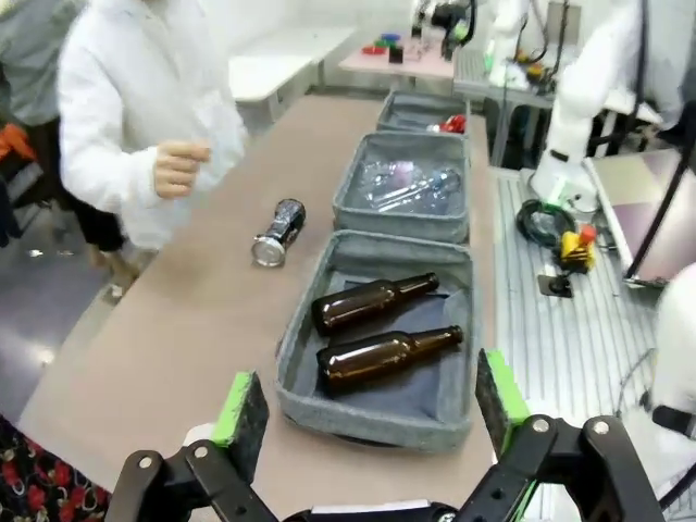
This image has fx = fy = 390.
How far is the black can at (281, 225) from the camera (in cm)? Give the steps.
Real span ≈ 13.4 cm
Edges: (260, 266), (295, 200)
Apparent span = √((295 - 260)² + (266 - 200)²) = 75 px
Distance from the camera = focal length × real span / apparent span = 390 × 13.4 / 75 = 69.7 cm
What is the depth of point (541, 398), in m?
0.61
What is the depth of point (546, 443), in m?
0.08
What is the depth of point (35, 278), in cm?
178.2
